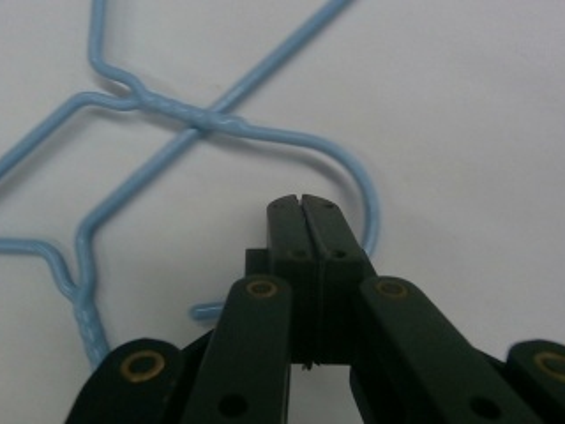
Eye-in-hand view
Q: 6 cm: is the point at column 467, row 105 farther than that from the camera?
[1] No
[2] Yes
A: 2
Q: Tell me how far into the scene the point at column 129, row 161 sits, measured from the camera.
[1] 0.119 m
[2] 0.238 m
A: 1
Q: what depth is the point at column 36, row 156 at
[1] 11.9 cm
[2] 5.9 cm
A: 1
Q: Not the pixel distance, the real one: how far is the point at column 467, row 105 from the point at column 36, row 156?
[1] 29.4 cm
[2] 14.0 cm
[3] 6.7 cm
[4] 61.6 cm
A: 2
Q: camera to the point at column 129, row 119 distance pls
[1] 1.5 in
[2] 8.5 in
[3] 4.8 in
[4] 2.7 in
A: 3
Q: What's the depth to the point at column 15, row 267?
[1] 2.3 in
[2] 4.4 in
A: 2
